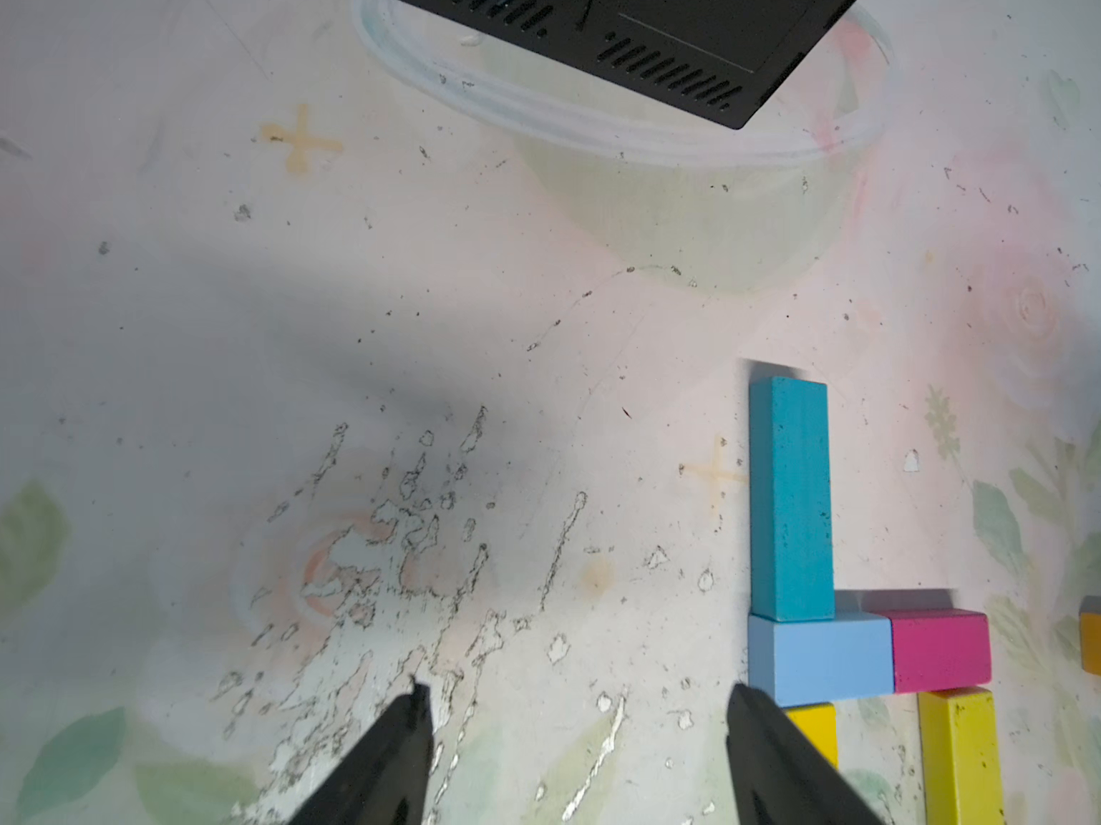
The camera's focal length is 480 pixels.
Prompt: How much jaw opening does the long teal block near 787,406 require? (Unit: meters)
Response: 0.031 meters

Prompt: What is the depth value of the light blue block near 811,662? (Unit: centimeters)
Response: 18.0 centimeters

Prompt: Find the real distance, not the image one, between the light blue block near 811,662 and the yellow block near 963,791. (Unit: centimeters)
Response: 9.6 centimeters

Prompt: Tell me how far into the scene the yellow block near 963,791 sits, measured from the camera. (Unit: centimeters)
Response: 19.9 centimeters

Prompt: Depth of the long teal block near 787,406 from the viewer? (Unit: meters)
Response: 0.192 meters

